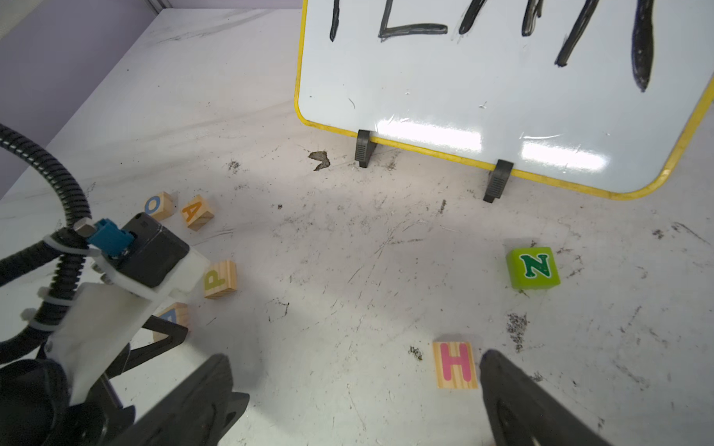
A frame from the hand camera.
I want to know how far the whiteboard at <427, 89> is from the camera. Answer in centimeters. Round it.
26 cm

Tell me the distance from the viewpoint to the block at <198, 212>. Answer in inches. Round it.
12 in

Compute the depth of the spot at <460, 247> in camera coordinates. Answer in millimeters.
254 mm

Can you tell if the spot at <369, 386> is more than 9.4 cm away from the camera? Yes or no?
Yes

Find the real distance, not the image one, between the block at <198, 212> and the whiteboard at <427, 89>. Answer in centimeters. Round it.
29 cm

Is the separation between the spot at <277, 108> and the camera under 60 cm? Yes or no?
Yes

